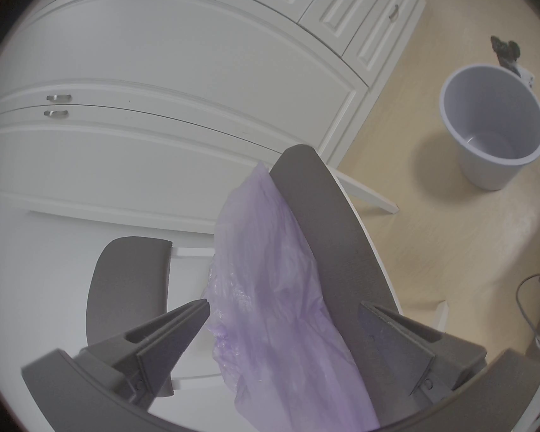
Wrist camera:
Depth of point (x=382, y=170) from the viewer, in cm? 50.0 centimetres
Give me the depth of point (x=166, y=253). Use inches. 15.5 inches
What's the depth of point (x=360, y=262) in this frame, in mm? 123 millimetres
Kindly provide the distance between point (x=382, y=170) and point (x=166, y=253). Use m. 0.733 metres
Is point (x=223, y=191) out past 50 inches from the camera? no
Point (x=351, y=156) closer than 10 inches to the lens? no
